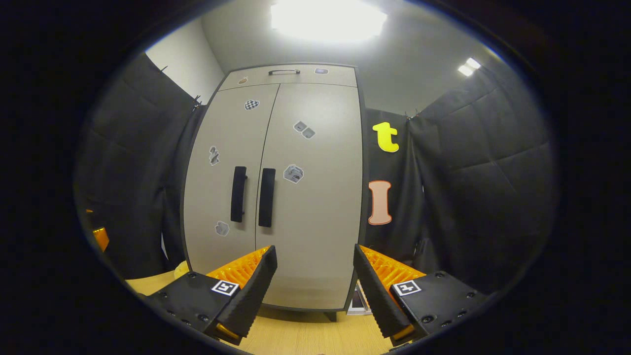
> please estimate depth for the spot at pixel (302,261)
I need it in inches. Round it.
I'd estimate 13 in.
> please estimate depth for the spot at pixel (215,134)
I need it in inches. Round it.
I'd estimate 15 in.
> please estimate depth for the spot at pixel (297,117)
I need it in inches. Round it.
I'd estimate 16 in.
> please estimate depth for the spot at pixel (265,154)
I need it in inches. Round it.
I'd estimate 15 in.
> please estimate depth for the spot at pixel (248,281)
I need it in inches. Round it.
I'd estimate 3 in.
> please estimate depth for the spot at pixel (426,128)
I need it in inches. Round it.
I'd estimate 30 in.
